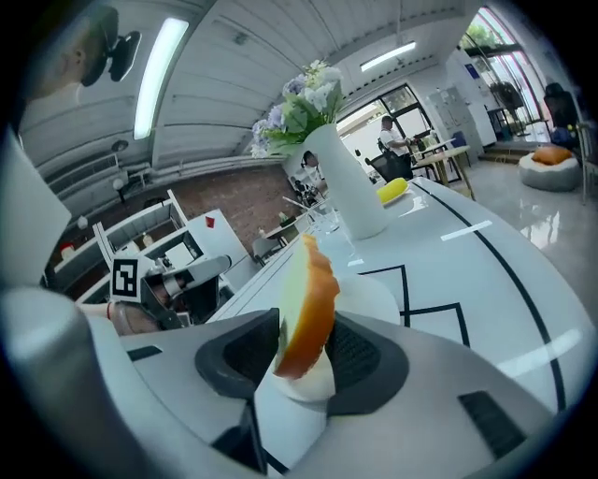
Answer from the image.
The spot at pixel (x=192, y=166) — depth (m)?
The distance between the camera and the spot at pixel (x=192, y=166) comes out to 1.95m.
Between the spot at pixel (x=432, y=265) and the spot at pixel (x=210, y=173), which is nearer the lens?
Of the two, the spot at pixel (x=210, y=173) and the spot at pixel (x=432, y=265), the one nearest the camera is the spot at pixel (x=432, y=265).
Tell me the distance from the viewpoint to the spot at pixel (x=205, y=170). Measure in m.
The spot at pixel (x=205, y=170) is at a depth of 2.32m.
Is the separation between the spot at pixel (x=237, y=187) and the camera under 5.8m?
yep
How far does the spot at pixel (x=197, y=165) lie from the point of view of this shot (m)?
Seen from the camera, the spot at pixel (x=197, y=165) lies at a depth of 2.03m.
